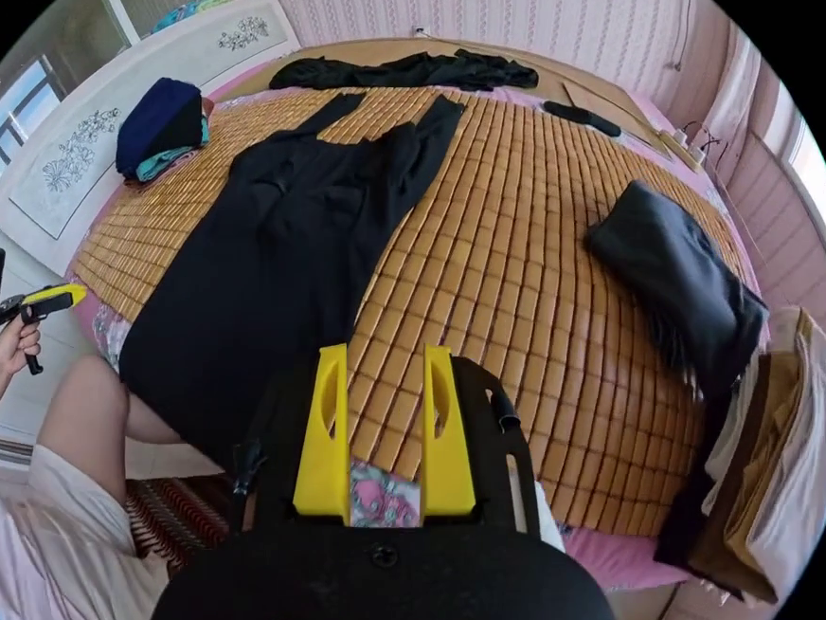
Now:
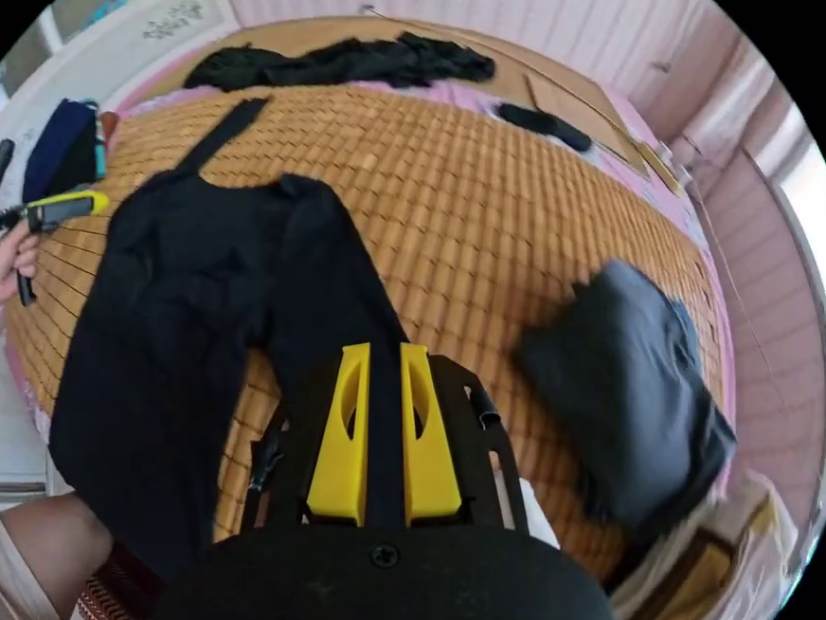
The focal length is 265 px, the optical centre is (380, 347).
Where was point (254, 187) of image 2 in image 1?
[371, 141]
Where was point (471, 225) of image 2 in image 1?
[539, 170]
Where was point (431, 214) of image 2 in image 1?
[509, 163]
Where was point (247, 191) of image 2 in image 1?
[366, 143]
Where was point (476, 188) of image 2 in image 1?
[539, 150]
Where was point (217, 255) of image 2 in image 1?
[353, 176]
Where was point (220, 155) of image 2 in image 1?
[334, 126]
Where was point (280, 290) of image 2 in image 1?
[412, 194]
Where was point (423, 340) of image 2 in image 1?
[522, 226]
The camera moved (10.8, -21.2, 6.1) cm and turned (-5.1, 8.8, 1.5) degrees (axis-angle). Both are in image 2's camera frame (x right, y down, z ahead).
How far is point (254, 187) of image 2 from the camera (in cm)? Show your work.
Same point in image 1: (371, 141)
Lens distortion: too large to triangulate
Estimated depth: about 35.2 cm
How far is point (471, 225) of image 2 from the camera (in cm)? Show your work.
Same point in image 1: (539, 170)
Lens distortion: too large to triangulate
Estimated depth: about 33.9 cm
